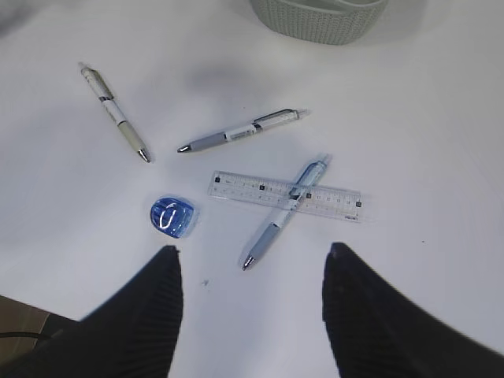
Along the approach direction, how far must the gripper still advance to reach the blue pencil sharpener seen at column 174, row 216? -> Around 241 millimeters to go.
Please say if the grey pen seen at column 91, row 75 is on the left or right of the tool. -> I'm going with left.
Is the target, the ruler seen at column 340, row 204, left or right of where the fingers are? -> I'm going with right.
Would a move to the left bring the gripper in line with the blue pencil sharpener seen at column 174, row 216? -> Yep
What is the remaining forward travel for the fingers to reach the grey pen seen at column 91, row 75? -> Roughly 357 millimeters ahead of the tips.
